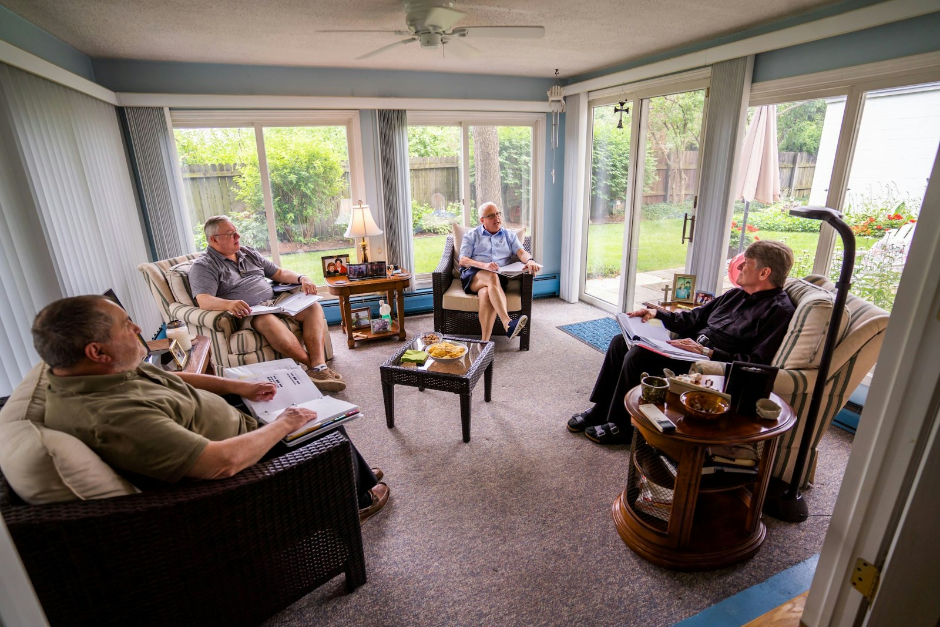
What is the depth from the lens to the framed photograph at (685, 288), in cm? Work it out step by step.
Edge pixels: (685, 274), (682, 303)
True size across the line of sight: about 19.4 cm
Size in pixels = sqrt((685 - 682)^2 + (303 - 274)^2) = 29 px
Focal length: about 470 px
Depth = focal length * true size / size in pixels = 470 * 19.4 / 29 = 314.4 cm
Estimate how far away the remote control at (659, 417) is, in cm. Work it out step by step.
Edge pixels: (643, 403), (671, 432)
True size across the line of sight: about 14.1 cm
Size in pixels = sqrt((671 - 643)^2 + (432 - 403)^2) = 40 px
Depth = focal length * true size / size in pixels = 470 * 14.1 / 40 = 165.7 cm
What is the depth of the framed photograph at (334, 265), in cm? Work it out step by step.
Edge pixels: (321, 262), (348, 262)
True size across the line of sight: about 22.9 cm
Size in pixels = 348 - 321 = 27 px
Depth = focal length * true size / size in pixels = 470 * 22.9 / 27 = 398.6 cm
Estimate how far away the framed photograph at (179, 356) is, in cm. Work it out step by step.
Edge pixels: (172, 339), (185, 366)
True size across the line of sight: about 14.7 cm
Size in pixels = sqrt((185 - 172)^2 + (366 - 339)^2) = 30 px
Depth = focal length * true size / size in pixels = 470 * 14.7 / 30 = 230.3 cm
